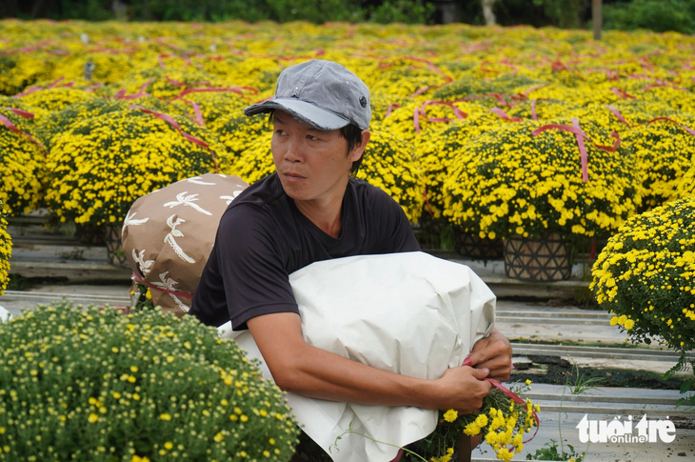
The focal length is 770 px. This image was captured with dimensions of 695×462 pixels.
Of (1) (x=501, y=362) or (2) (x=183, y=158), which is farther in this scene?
(2) (x=183, y=158)

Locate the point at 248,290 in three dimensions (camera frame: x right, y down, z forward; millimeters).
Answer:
(-256, 152, 1972)

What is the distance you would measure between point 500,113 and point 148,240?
111 inches

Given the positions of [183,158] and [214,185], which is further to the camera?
[183,158]

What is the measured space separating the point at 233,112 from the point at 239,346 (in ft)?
11.5

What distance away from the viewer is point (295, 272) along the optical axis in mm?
2113

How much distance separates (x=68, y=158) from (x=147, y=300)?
1.69m

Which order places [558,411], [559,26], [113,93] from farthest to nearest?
[559,26] > [113,93] > [558,411]

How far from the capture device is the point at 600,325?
3865 mm

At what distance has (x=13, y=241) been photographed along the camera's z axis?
511cm

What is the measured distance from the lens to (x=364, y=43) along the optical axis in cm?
1366

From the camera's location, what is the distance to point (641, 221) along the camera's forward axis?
2992 millimetres

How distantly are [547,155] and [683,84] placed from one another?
423 centimetres

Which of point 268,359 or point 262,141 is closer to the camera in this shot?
point 268,359

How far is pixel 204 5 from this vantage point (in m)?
30.0

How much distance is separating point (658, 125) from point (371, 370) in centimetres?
361

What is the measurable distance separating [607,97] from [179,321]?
535 cm

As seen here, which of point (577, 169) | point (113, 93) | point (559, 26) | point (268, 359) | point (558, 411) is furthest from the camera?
point (559, 26)

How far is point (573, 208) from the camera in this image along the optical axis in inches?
164

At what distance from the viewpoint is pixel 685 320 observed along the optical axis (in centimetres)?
259

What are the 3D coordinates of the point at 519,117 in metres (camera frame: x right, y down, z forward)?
(1.15, -0.76, 5.14)

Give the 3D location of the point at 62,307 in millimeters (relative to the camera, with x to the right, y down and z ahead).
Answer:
(-644, 172, 1730)

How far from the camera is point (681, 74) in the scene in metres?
8.41
